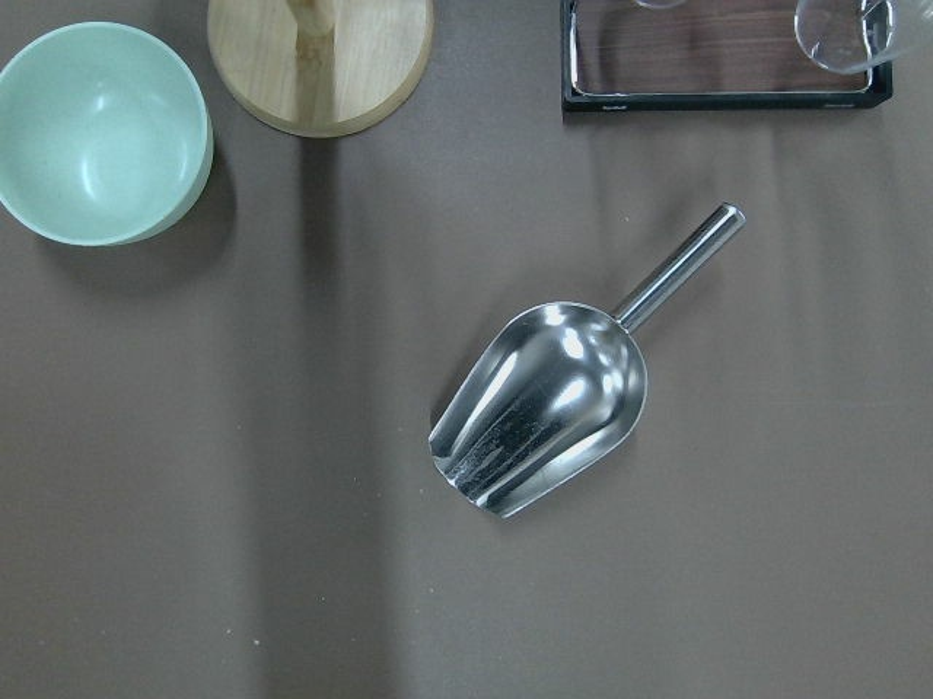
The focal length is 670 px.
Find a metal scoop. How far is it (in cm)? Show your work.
Pixel: (541, 409)
Edges: (561, 302), (641, 412)
Apparent span = sqrt((641 - 561)^2 + (412 - 302)^2) = 136 px
Actual span ≈ 8.1 cm
Distance from the camera = focal length * actual span / apparent span = 670 * 8.1 / 136 = 39.9 cm
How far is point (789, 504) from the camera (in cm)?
43.6
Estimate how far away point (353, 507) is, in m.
0.438
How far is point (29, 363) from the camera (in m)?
0.444
